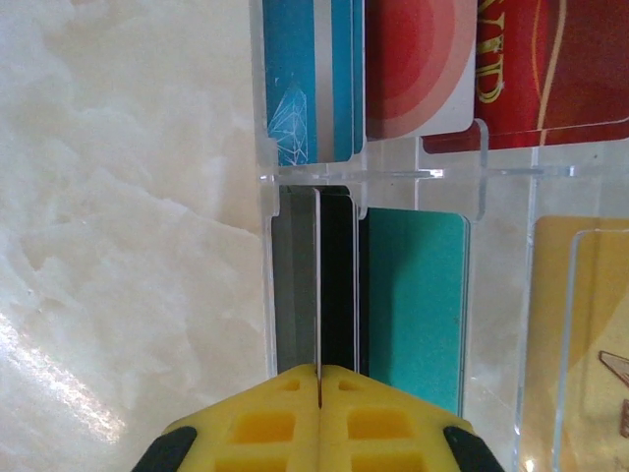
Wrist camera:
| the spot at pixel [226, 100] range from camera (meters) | 0.15 |
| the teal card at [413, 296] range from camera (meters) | 0.11 |
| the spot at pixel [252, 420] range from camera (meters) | 0.07 |
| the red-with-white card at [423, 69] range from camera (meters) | 0.11 |
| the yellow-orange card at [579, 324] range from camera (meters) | 0.10 |
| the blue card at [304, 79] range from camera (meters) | 0.13 |
